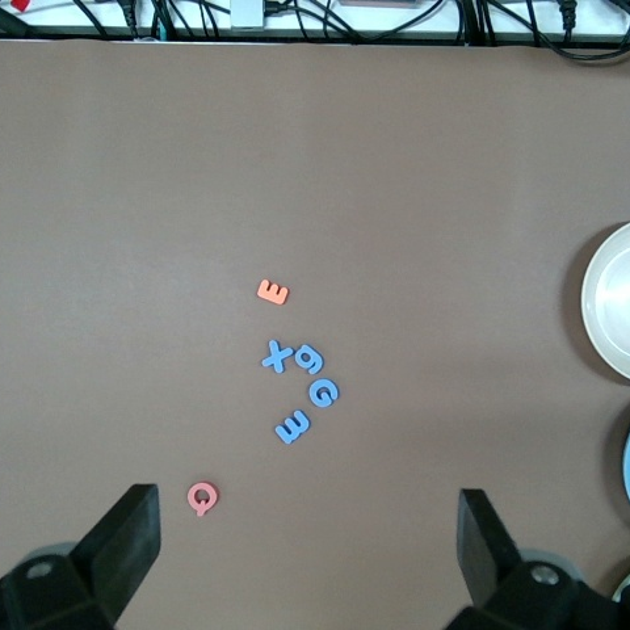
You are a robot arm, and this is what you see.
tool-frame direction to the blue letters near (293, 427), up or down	down
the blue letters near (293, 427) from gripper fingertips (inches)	17.0
